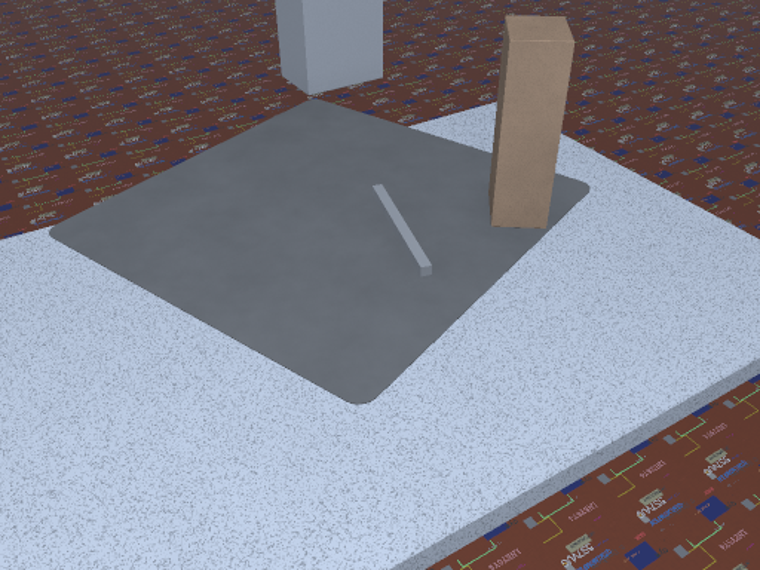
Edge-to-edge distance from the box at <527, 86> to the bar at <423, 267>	93 mm
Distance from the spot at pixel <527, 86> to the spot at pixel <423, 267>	202 mm
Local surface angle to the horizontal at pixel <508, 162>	90°
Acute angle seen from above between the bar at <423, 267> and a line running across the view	73°
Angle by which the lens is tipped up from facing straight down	53°
